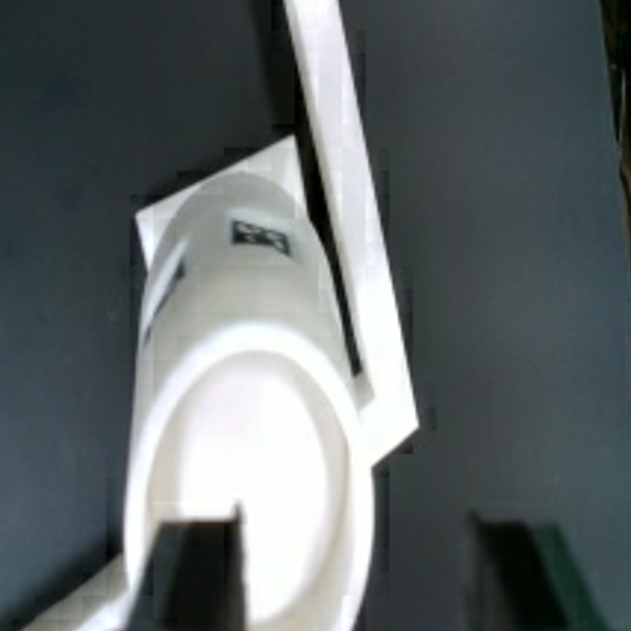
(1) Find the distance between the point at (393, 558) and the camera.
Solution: Roughly 300 millimetres
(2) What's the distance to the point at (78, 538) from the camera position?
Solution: Roughly 263 millimetres
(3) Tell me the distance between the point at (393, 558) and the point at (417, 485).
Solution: Roughly 31 millimetres
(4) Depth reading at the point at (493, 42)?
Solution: Roughly 271 millimetres
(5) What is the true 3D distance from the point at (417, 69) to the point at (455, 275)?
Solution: Roughly 74 millimetres
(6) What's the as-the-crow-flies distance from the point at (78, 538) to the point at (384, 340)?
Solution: Roughly 180 millimetres
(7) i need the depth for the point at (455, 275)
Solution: Roughly 284 millimetres
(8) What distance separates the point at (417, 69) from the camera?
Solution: Roughly 265 millimetres
